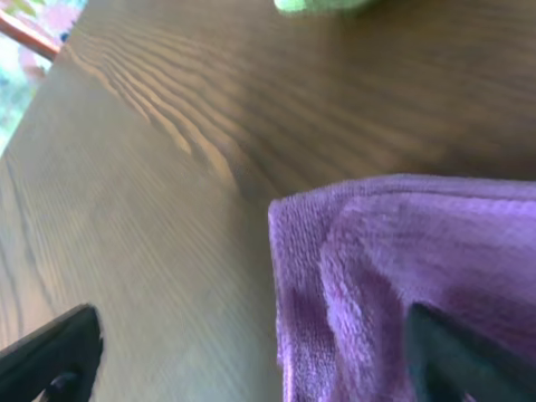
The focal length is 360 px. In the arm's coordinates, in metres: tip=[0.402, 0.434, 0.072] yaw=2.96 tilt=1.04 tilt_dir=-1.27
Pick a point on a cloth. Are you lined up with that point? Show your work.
Cloth: at (485, 249)
Going straight down, the gripper lands at: (301, 339)
Error right in the image ~ 0.055 m
Error up in the image ~ 0.022 m
Image right, in the arm's axes = (cos(yaw), sin(yaw)) = (cos(2.96), sin(2.96)) = (-0.984, 0.181)
Image up, in the arm's axes = (-sin(yaw), cos(yaw)) = (-0.181, -0.984)
Move = error right * image right + error up * image up = 0.055 * (-0.984, 0.181) + 0.022 * (-0.181, -0.984) = (-0.058, -0.012) m
New position = tip + move = (0.402, 0.434) + (-0.058, -0.012) = (0.344, 0.422) m
Length of the move = sqrt((-0.058)**2 + (-0.012)**2) = 0.059 m
Lined up (within 0.02 m)? 0.059 >= 0.02, so no
